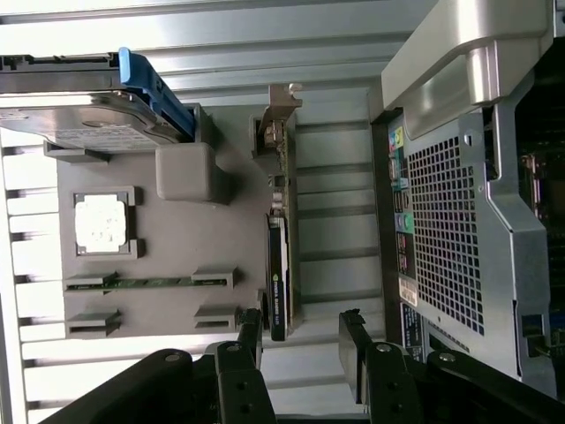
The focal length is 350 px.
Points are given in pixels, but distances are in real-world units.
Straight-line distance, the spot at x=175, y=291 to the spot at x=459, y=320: 233 millimetres.
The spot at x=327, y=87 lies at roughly 324 millimetres from the camera.
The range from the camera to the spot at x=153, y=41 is 323 millimetres.
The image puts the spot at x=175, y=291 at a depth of 318 millimetres.
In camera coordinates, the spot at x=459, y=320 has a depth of 211 millimetres.
